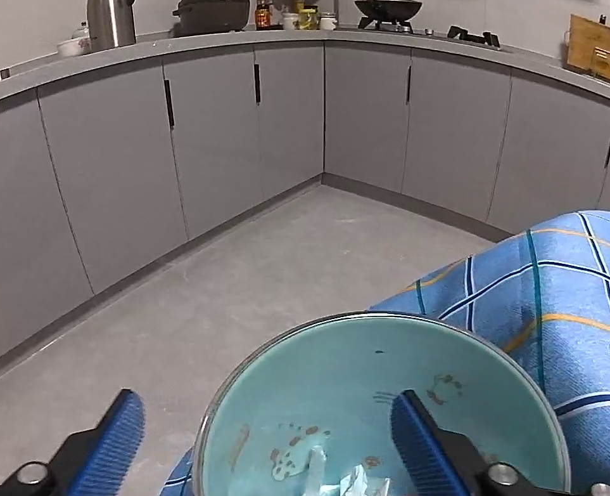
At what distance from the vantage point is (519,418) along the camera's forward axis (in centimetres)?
21.6

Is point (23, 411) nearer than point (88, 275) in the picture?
Yes

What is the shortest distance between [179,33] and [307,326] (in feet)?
5.75

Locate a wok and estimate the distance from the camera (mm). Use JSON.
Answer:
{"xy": [385, 7], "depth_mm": 1501}

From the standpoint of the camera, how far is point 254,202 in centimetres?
159.1

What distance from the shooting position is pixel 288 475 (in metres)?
0.32

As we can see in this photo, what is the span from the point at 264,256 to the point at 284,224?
24.1 cm

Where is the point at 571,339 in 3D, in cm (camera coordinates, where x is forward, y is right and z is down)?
(23.2, 19.7, 5.8)

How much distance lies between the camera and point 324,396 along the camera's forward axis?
295 millimetres

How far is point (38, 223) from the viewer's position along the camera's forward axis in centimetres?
85.2

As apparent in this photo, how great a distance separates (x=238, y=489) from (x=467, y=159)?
150.9cm

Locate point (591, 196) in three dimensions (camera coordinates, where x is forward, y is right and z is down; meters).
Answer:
(1.175, 1.078, -0.226)

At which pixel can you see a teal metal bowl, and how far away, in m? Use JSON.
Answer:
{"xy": [366, 359], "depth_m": 0.289}

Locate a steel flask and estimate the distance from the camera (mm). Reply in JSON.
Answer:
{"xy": [111, 7], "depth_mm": 822}

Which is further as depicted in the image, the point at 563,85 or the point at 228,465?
the point at 563,85

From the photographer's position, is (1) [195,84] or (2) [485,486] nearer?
(2) [485,486]

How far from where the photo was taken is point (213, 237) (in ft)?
4.85

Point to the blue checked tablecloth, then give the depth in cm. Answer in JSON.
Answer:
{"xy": [582, 321], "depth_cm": 24.4}

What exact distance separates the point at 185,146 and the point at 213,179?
0.18 metres

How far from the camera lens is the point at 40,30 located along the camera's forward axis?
106.7cm

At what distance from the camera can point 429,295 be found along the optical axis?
45.0 cm
